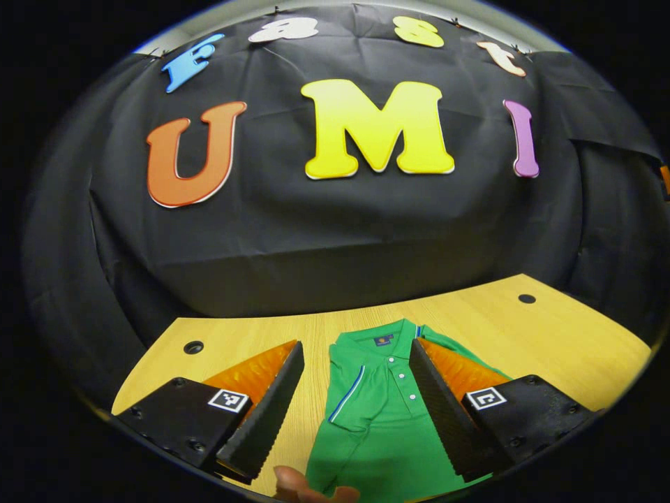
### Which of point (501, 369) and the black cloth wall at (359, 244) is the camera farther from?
The black cloth wall at (359, 244)

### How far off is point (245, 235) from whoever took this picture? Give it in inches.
19.2 in

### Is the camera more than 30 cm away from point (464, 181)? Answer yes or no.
Yes

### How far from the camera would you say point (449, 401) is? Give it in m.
0.065 m

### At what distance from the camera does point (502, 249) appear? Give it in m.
0.517 m

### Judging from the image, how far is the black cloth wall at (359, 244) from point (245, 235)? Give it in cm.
26.4 cm

